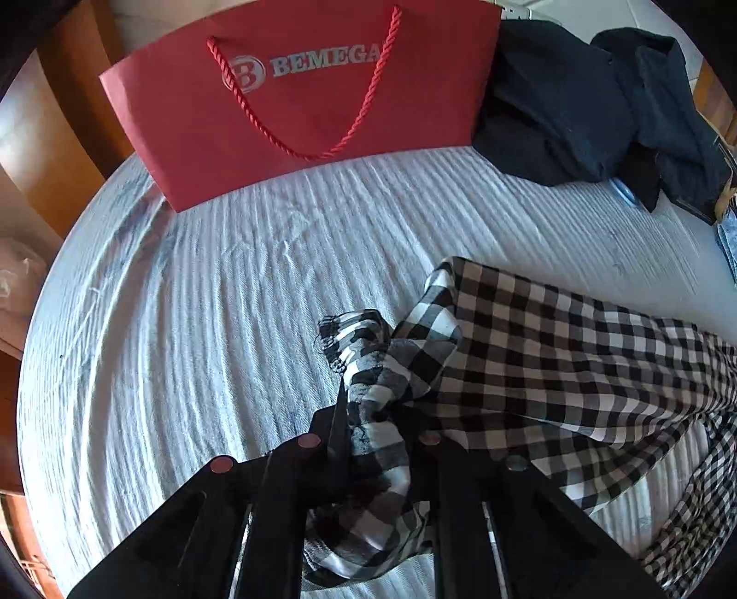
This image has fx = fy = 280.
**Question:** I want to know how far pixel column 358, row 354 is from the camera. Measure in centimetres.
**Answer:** Pixel column 358, row 354 sits about 11.3 centimetres away.

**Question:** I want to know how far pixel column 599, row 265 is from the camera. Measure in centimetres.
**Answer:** Pixel column 599, row 265 sits about 16.5 centimetres away.

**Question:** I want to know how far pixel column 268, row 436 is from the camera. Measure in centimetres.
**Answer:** Pixel column 268, row 436 sits about 13.2 centimetres away.

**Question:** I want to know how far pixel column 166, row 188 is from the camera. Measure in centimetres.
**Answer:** Pixel column 166, row 188 sits about 17.8 centimetres away.

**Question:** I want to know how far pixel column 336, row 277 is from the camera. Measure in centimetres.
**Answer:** Pixel column 336, row 277 sits about 16.9 centimetres away.

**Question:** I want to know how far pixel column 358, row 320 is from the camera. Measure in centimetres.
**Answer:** Pixel column 358, row 320 sits about 12.4 centimetres away.

